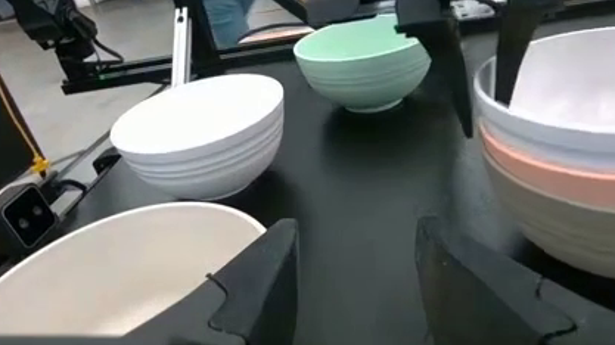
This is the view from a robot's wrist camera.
Of pixel (549,294) and the orange-coral bowl at (603,180), which sits deeper in the scene?
the orange-coral bowl at (603,180)
Work out how far pixel (273,195) is from the camera's viewpoint. Answer in cm. No need to be exact. Write numbers in words.
forty-one centimetres
Depth estimate for pixel (493,64), please. Answer in cm. No need to be exact. Write numbers in words.
twenty-seven centimetres
Find the distance between pixel (603,9) and the camera. Answer in cm. No need to be exact. Write numbers in words.
sixty-four centimetres
Depth to pixel (3,171), please. Answer in cm. No need to be exact. Write numbers in words.
two hundred thirty-six centimetres
Find the depth of pixel (292,131). Answer in cm. No need to be exact. Write numbers in words.
fifty-two centimetres
How far into the scene is pixel (347,195), counting from the camera? Answer in cm. No need to be exact. Write numbers in words.
thirty-nine centimetres
The orange-coral bowl at (603,180) from pixel (603,9), distance? Answer in cm. No need to be exact. Write numbers in words.
fifty-eight centimetres
